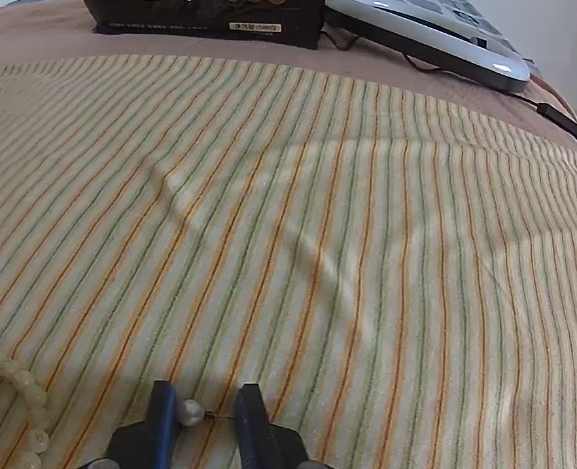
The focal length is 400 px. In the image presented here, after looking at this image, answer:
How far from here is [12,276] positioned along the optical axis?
0.434 ft

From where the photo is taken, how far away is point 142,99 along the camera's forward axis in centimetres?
23.2

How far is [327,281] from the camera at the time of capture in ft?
0.49

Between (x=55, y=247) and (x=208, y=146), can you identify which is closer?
(x=55, y=247)

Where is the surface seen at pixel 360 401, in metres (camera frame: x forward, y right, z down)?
(0.121, 0.025, 0.052)

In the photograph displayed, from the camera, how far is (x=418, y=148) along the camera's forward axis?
225mm

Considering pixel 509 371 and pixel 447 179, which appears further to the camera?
pixel 447 179

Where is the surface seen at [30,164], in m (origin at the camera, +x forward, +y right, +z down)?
(0.180, -0.134, -0.042)

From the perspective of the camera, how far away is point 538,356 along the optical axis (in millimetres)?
142

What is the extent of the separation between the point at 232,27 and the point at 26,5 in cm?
40.5

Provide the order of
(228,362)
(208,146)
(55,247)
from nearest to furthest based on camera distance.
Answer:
(228,362) < (55,247) < (208,146)

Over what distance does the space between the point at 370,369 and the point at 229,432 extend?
51 millimetres

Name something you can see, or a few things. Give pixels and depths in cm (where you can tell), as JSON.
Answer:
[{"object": "thin pin", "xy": [189, 412], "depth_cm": 10.8}, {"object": "bracelet", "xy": [37, 420]}]

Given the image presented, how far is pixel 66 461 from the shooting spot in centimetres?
9.1

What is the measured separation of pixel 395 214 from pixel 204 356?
109 mm

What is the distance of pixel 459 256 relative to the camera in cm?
17.2

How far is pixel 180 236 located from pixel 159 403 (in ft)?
0.25

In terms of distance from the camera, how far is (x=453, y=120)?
0.869 ft
